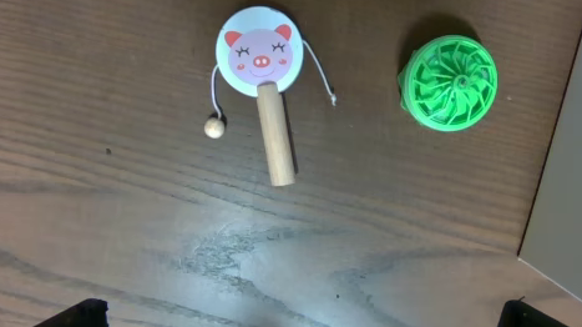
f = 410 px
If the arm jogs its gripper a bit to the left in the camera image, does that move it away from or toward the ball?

Toward.

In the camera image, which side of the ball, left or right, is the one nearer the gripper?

Right.

